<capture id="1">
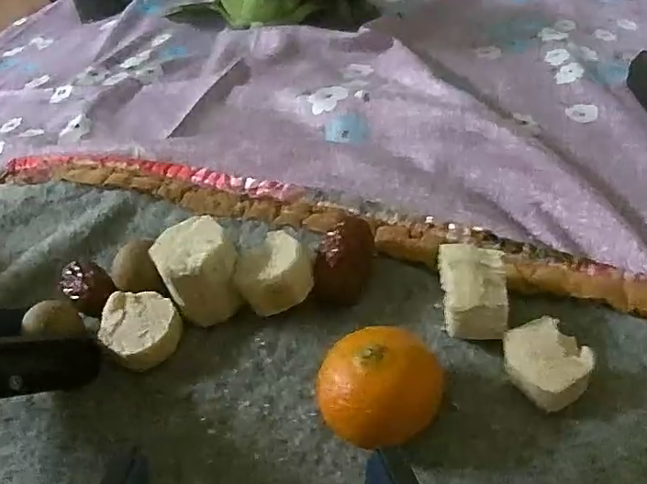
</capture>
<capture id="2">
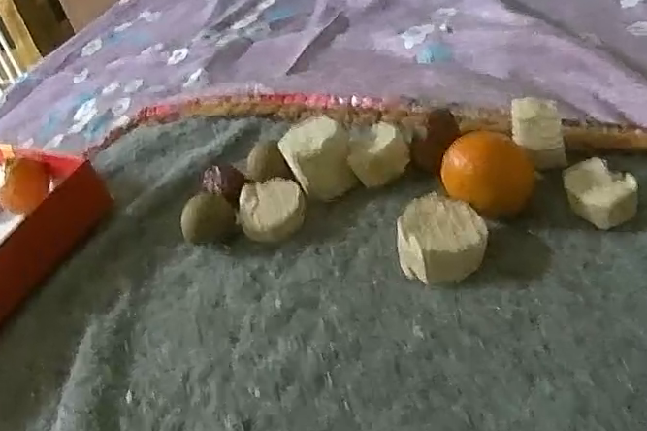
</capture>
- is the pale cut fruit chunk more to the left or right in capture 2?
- right
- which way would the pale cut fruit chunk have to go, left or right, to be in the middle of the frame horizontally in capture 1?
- right
